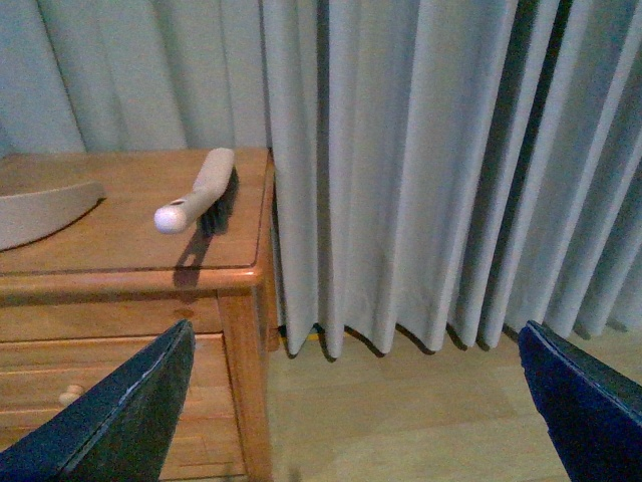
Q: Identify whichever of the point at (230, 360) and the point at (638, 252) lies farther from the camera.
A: the point at (638, 252)
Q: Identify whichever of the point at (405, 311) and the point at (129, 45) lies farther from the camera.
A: the point at (405, 311)
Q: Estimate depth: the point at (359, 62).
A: about 66.1 centimeters
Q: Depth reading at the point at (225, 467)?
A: about 63.3 centimeters
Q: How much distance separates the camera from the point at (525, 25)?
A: about 63.3 centimeters
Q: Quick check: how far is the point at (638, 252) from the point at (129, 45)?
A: about 114.6 centimeters
